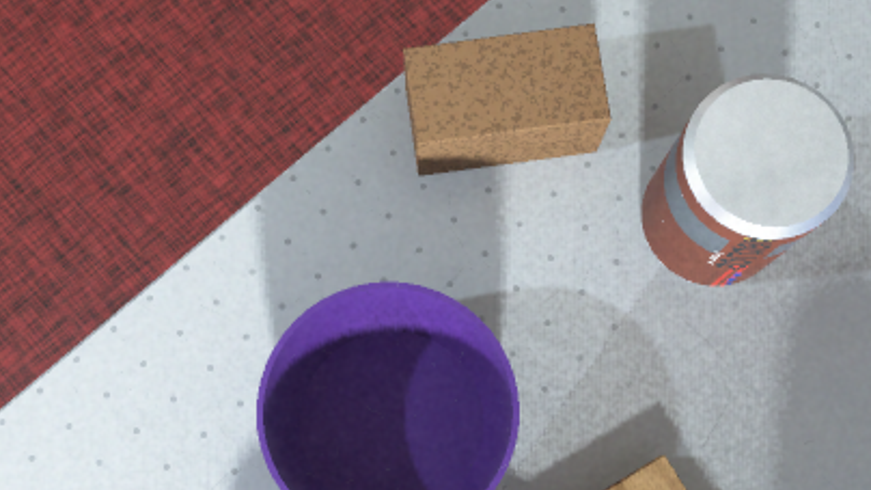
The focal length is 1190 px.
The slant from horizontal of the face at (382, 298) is 85°.
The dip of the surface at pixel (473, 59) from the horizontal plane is 0°.
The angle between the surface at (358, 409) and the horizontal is 0°.
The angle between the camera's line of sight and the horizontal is 77°.
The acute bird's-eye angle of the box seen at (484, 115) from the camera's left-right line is 8°.
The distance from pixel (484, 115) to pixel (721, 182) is 0.124 m.
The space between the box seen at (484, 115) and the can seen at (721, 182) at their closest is 0.031 m.
